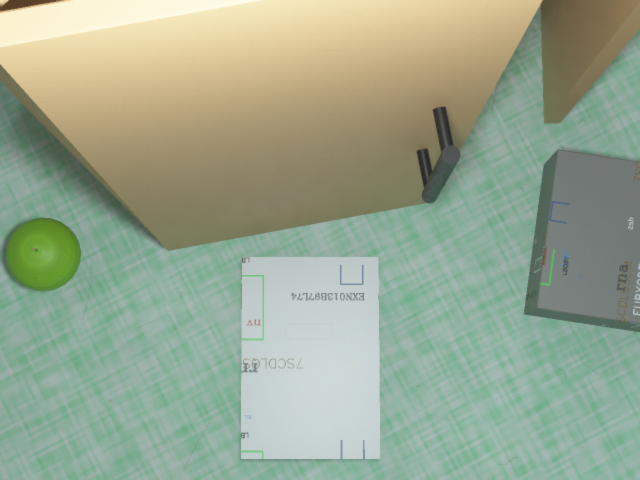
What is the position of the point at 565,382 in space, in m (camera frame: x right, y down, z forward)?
(0.210, 0.122, 1.149)

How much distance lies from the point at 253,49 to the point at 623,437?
2.214 ft

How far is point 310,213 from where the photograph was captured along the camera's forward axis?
109.8 cm

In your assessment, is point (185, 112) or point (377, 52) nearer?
point (377, 52)

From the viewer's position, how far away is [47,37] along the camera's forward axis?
0.519 meters

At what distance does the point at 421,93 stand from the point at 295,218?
0.387 metres

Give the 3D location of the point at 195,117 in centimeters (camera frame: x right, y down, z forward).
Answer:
(-6.4, -6.3, 69.3)

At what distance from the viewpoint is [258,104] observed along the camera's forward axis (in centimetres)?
69.1

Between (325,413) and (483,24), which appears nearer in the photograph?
(483,24)

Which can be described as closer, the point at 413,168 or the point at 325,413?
the point at 413,168

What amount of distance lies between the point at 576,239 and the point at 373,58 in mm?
497

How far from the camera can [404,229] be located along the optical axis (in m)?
1.166

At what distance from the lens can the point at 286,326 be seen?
44.87 inches

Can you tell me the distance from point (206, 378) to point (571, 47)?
411 mm

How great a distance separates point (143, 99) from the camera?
63.7cm

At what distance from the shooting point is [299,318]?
1.141 m

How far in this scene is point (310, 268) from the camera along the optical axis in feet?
3.760
